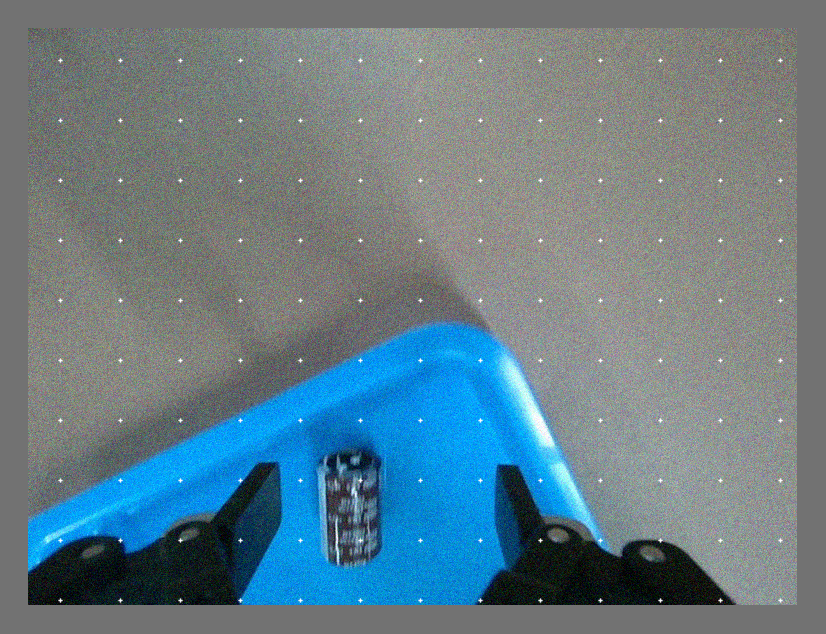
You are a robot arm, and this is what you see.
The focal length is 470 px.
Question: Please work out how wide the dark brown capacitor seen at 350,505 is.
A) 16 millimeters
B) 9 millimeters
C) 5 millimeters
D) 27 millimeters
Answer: D

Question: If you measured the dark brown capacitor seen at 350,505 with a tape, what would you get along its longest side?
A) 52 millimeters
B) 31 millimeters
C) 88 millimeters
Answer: A

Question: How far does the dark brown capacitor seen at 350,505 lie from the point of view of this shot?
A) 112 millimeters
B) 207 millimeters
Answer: B

